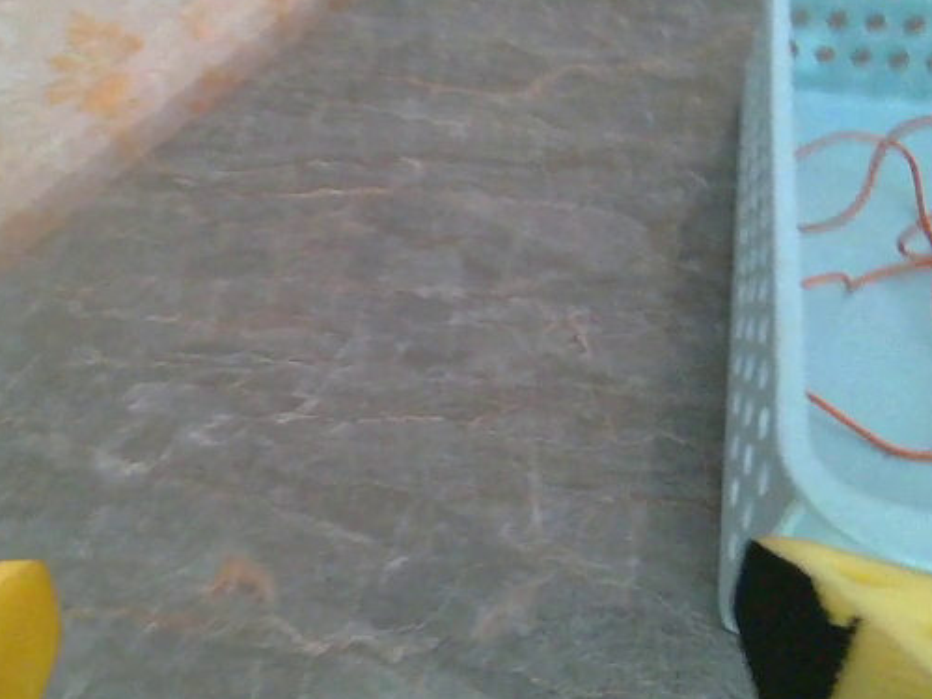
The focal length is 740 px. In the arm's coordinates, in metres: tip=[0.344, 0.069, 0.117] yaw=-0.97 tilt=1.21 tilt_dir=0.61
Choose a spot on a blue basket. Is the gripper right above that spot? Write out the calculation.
Blue basket: at (884, 53)
Where the gripper would land: below the picture
Gap right in the picture: about 0.215 m
Gap up in the picture: about 0.262 m
Picture right, in the arm's axes = (cos(yaw), sin(yaw)) = (cos(-0.97), sin(-0.97)) = (0.565, -0.825)
Picture up, in the arm's axes = (-sin(yaw), cos(yaw)) = (0.825, 0.565)
Move = gap right * picture right + gap up * picture up = 0.215 * (0.565, -0.825) + 0.262 * (0.825, 0.565) = (0.338, -0.029) m
Goal = tip + move = (0.344, 0.069) + (0.338, -0.029) = (0.682, 0.040) m
Distance to move = sqrt(0.338^2 + (-0.029)^2) = 0.339 m
Lined up (within 0.02 m)? 0.339 >= 0.02, so no
